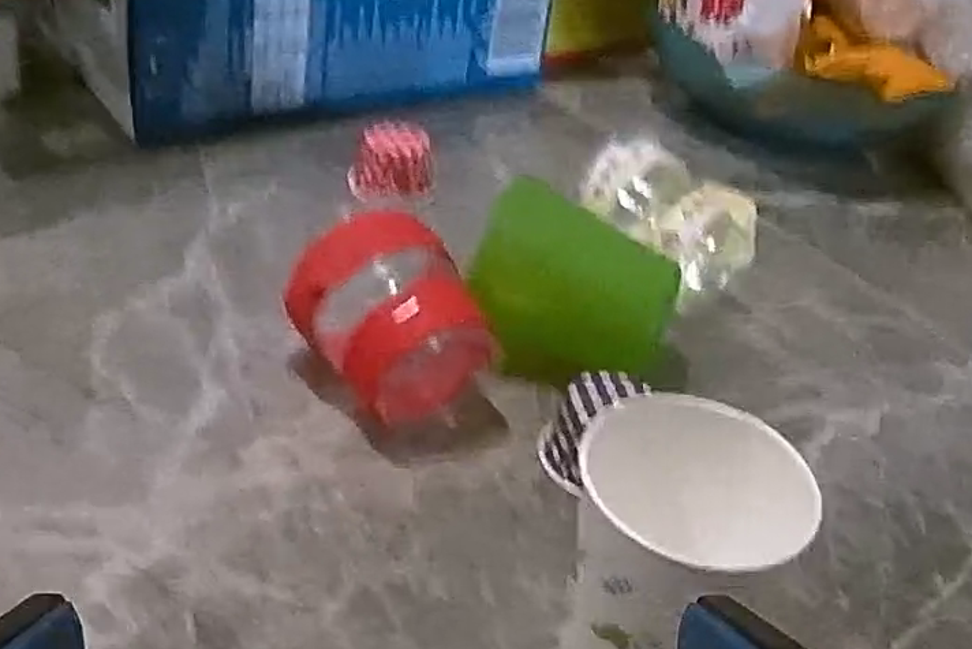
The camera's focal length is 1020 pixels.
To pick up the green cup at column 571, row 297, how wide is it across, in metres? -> 0.083 m
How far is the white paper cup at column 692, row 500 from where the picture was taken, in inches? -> 11.8 in
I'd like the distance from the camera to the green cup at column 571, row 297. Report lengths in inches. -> 15.9 in
